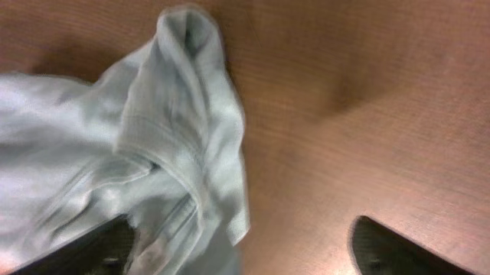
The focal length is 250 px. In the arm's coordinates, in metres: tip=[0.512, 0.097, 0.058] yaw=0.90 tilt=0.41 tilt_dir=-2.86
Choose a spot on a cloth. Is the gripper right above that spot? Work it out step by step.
Cloth: pixel (115, 171)
Where the gripper would land: (277, 174)
Error right in the image ≈ -0.084 m
Error up in the image ≈ 0.006 m
Image right, in the arm's axes = (cos(yaw), sin(yaw)) = (cos(0.90), sin(0.90)) = (0.622, 0.783)
Image up, in the arm's axes = (-sin(yaw), cos(yaw)) = (-0.783, 0.622)
Move = error right * image right + error up * image up = -0.084 * (0.622, 0.783) + 0.006 * (-0.783, 0.622) = (-0.057, -0.062) m
Target = tip + move = (0.512, 0.097) + (-0.057, -0.062) = (0.455, 0.035) m
Distance to move = sqrt((-0.057)^2 + (-0.062)^2) = 0.084 m
Lined up (within 0.02 m)? 0.084 >= 0.02, so no
